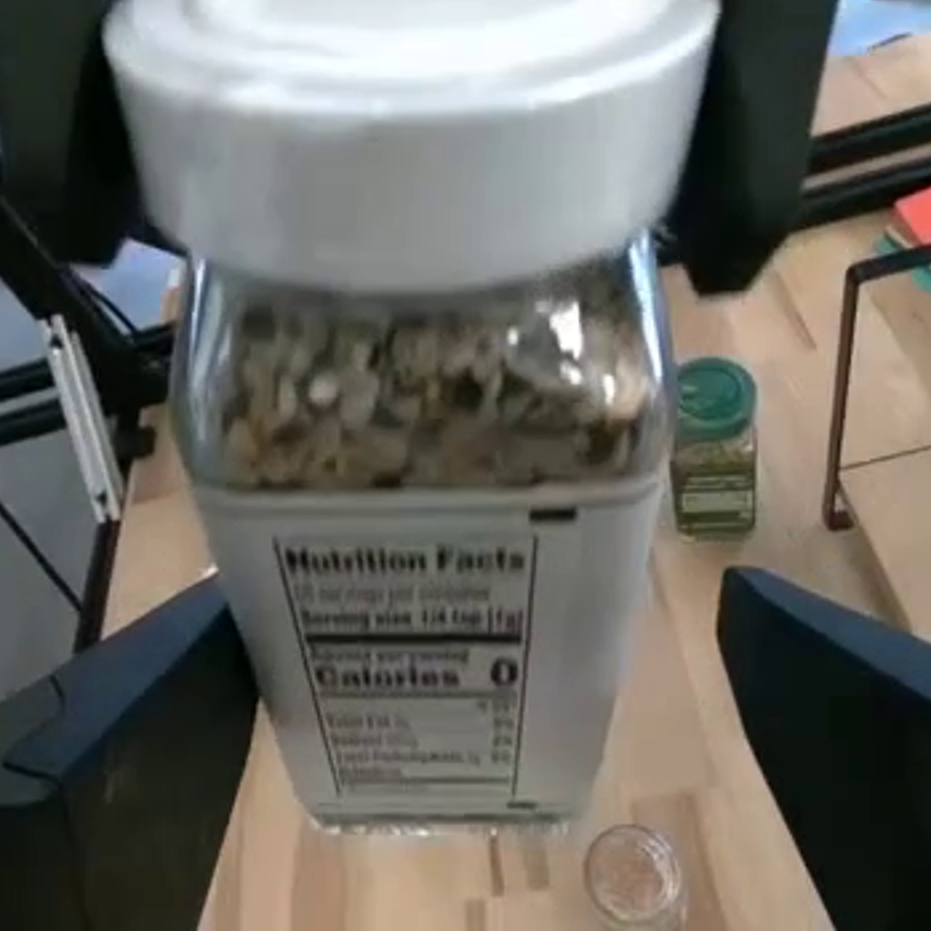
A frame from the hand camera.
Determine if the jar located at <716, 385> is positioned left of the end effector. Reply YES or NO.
NO.
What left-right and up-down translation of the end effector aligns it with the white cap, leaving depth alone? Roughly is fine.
Left 1 cm; up 6 cm.
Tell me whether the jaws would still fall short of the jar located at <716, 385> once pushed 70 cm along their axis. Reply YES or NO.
NO.
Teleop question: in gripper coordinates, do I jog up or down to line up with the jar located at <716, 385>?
Down.
